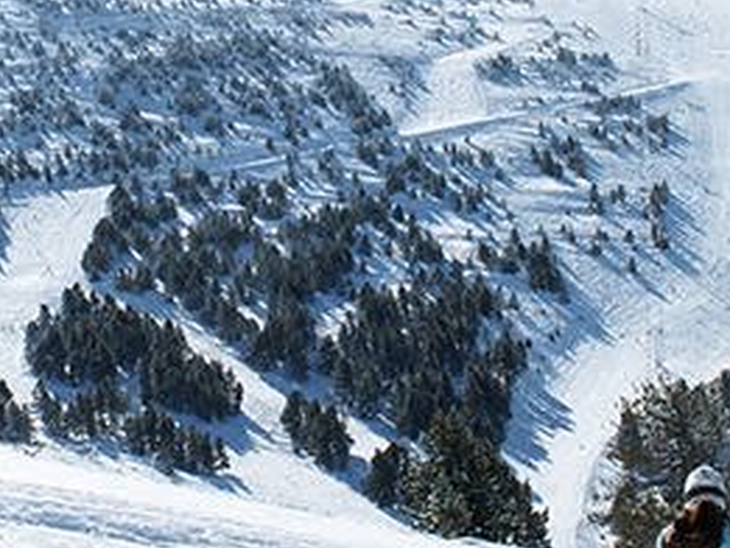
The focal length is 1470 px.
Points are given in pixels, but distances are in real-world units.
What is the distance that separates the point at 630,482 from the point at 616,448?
179 cm

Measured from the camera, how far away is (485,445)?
1756 inches

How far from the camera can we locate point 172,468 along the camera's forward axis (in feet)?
246

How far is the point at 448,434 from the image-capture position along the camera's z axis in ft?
140

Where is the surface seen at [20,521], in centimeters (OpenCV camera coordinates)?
(-402, 288, 1736)

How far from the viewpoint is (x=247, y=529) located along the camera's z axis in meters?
19.5

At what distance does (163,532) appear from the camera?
18335 millimetres

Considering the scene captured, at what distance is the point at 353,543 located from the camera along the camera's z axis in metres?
20.3

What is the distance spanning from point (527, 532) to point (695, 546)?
3849 centimetres

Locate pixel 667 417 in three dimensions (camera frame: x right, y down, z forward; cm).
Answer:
(991, 470, 4855)

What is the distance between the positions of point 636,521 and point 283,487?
3309 centimetres

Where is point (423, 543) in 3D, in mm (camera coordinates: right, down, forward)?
(879, 4020, 22216)

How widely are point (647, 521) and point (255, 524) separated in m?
27.0

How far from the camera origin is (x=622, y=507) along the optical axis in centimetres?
4728

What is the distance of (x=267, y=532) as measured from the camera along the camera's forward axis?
19.6 meters

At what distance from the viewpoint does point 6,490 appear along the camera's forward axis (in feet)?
61.9
